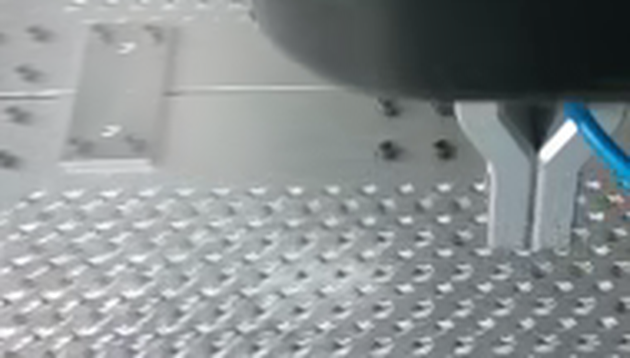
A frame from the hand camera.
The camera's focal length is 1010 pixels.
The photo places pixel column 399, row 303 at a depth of 501 mm.
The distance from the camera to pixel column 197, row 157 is 569 mm.
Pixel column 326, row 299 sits 509 mm from the camera.
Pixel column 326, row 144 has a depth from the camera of 560 mm.
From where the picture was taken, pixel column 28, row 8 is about 649 mm away.
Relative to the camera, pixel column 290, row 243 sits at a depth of 530 mm.
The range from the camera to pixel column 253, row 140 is 570 mm.
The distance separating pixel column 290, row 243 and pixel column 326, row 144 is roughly 64 mm.
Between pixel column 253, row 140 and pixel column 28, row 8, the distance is 181 mm.
